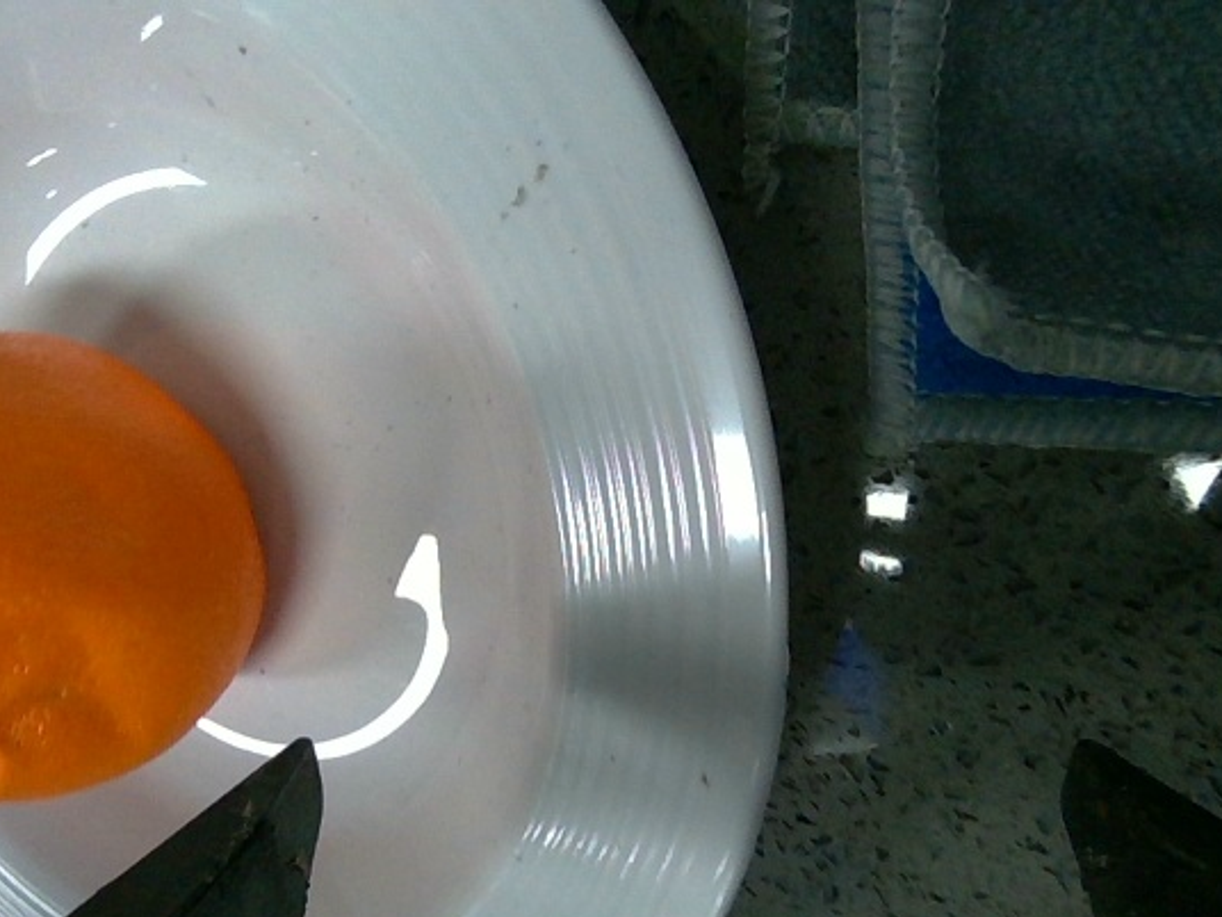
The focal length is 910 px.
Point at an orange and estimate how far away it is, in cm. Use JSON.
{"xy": [67, 560], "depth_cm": 11.6}
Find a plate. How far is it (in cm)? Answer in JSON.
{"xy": [402, 238], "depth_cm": 12.3}
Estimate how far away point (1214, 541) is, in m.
0.11
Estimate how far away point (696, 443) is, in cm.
9.4
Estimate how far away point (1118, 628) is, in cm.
11.6
